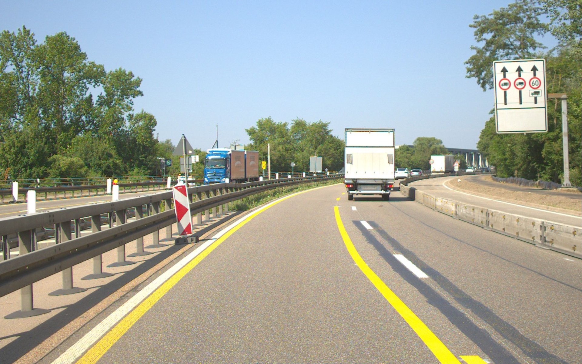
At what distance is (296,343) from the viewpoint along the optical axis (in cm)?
902

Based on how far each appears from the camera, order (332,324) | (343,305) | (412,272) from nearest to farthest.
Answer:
1. (332,324)
2. (343,305)
3. (412,272)

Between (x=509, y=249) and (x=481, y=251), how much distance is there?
38.2 inches

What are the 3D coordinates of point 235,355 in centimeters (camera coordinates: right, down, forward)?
(-43, 142, 838)

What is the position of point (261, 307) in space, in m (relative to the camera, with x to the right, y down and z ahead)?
(-0.30, 1.39, 11.23)

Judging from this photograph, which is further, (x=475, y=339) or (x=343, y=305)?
(x=343, y=305)

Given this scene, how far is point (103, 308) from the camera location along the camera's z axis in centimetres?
1111

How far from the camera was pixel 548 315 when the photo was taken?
10771mm

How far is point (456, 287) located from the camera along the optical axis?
13.2 metres

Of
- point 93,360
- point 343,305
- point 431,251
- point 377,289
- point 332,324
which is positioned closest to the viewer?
point 93,360

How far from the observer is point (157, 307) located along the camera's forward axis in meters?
11.2

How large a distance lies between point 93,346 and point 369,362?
2378 millimetres

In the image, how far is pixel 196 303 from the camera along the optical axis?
11609mm

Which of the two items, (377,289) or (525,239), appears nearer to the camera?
(377,289)

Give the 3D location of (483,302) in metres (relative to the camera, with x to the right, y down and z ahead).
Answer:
(2.20, 1.40, 11.78)

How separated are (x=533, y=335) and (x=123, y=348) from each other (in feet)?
12.1

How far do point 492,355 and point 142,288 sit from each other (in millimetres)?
5769

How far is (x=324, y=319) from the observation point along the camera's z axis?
10.3 meters

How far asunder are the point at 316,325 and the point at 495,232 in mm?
15255

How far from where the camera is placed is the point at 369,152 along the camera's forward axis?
4735 centimetres

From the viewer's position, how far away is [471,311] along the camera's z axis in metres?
11.0

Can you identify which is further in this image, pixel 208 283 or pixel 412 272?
pixel 412 272

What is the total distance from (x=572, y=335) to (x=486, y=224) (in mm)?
17902
